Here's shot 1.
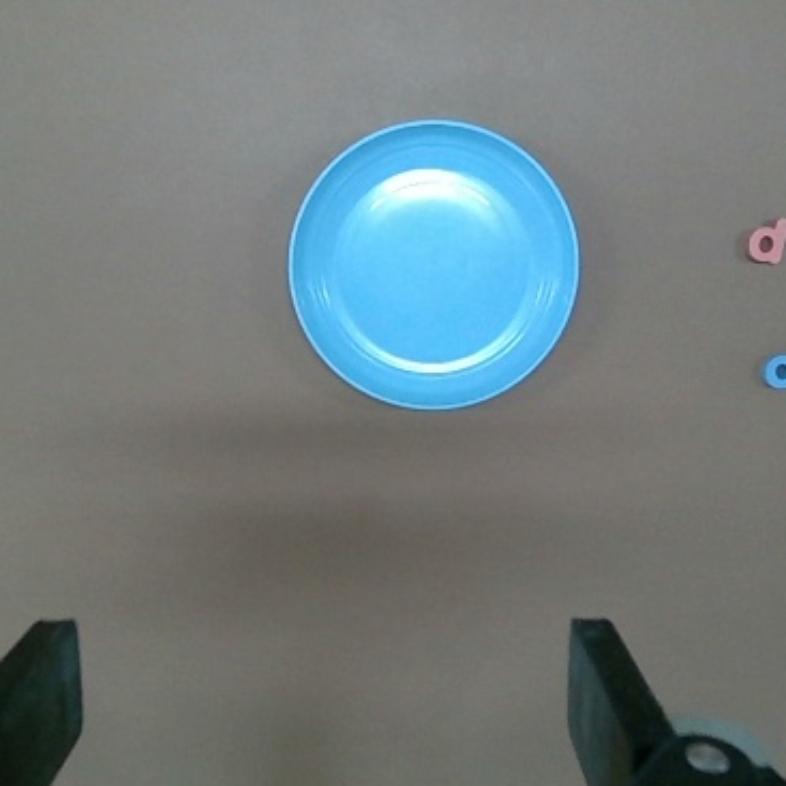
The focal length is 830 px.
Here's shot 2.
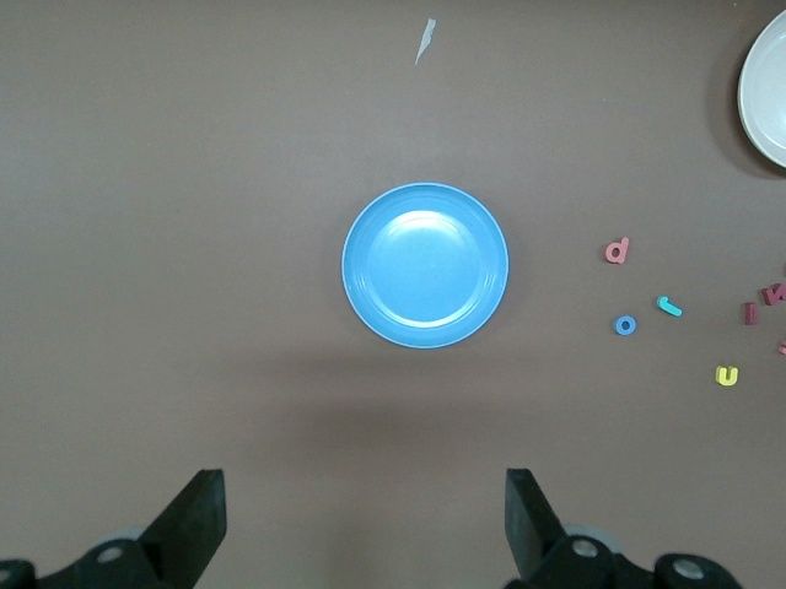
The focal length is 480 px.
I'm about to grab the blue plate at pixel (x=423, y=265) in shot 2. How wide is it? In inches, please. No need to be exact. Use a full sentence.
The blue plate at pixel (x=423, y=265) in shot 2 has a width of 8 inches.
